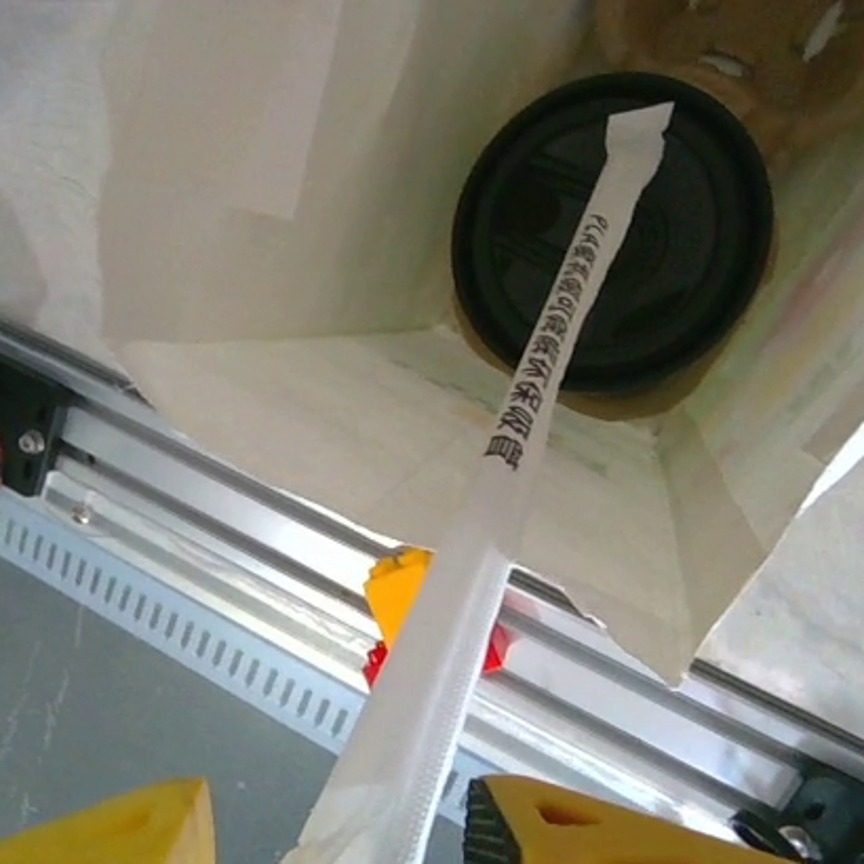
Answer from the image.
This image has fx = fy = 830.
which direction does the takeout coffee at pixel (685, 211) need to go to line up with the gripper, right or left as seen in the picture?
a. right b. left
b.
Which way across the photo must the wrapped straw at pixel (548, 340) be dragged so that it reaches the takeout coffee at pixel (685, 211)? Select right or left.
a. left b. right
b.
Is advancing the gripper 0.06m enough to take its fingertips past the wrapped straw at pixel (548, 340)?
a. No b. Yes
a.
